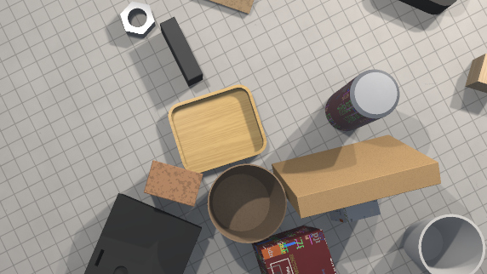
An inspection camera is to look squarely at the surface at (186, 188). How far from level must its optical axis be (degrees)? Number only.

90

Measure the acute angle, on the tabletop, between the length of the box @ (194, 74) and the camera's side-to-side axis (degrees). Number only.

63

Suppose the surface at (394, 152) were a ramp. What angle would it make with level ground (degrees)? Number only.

71

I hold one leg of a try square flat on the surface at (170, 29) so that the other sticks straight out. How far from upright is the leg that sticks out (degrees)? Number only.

0

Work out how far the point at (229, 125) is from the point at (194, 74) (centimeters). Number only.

8.2

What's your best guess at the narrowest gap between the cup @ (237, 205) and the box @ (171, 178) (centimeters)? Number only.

1.2

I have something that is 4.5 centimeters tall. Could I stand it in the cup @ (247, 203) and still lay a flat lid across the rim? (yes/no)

Yes

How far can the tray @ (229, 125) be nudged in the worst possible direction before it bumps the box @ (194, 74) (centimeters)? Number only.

1.8

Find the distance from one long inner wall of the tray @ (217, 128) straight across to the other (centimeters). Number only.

8.4

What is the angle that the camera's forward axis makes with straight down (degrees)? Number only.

7

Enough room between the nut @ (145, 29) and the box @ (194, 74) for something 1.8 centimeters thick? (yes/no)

No

